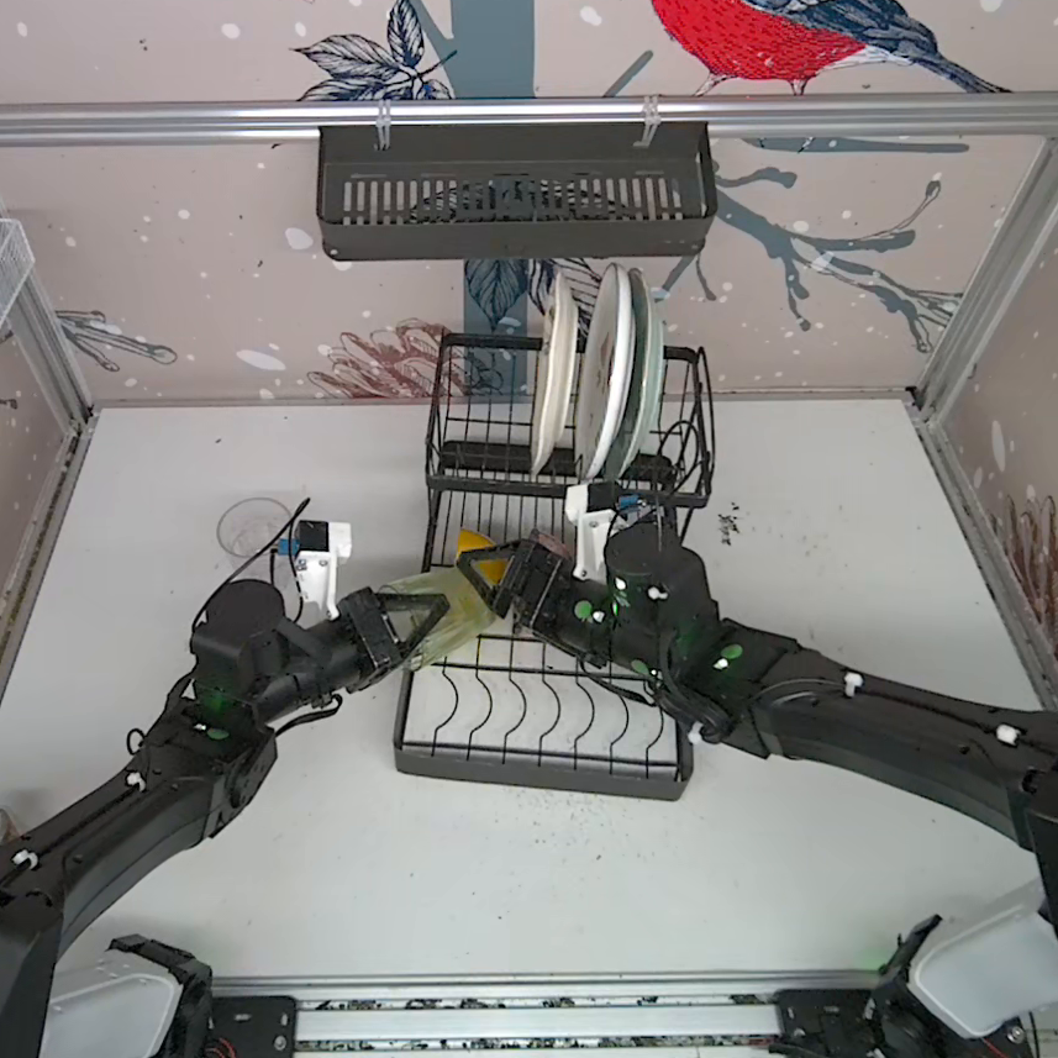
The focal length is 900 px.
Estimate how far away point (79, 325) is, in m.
1.18
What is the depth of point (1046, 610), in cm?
104.5
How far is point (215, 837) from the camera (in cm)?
62.8
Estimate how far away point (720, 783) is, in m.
0.89
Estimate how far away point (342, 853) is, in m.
0.85
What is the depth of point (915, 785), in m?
0.53
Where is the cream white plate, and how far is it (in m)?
(556, 375), 0.764 m
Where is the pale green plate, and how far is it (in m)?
(648, 336), 0.755 m
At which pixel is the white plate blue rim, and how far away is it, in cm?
(605, 410), 75.7 cm
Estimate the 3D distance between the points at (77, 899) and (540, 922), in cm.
47.4
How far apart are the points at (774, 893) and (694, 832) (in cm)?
8.5
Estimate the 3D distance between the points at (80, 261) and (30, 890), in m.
0.84
